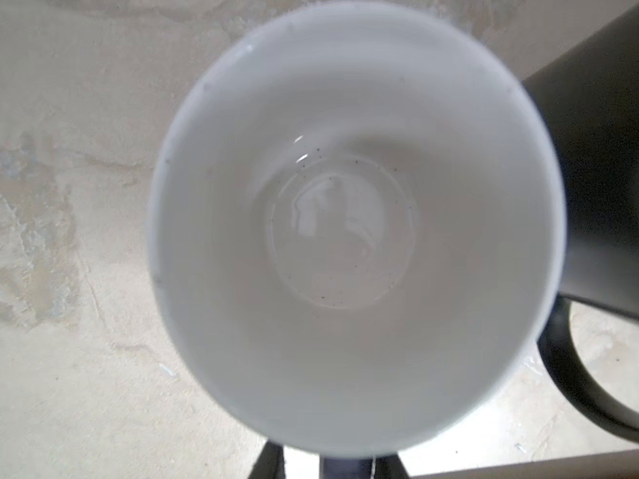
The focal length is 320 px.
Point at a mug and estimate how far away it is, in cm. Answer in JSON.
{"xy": [356, 233], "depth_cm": 14.3}
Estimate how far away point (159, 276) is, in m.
0.066
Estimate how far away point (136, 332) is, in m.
0.157
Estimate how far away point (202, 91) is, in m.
0.061
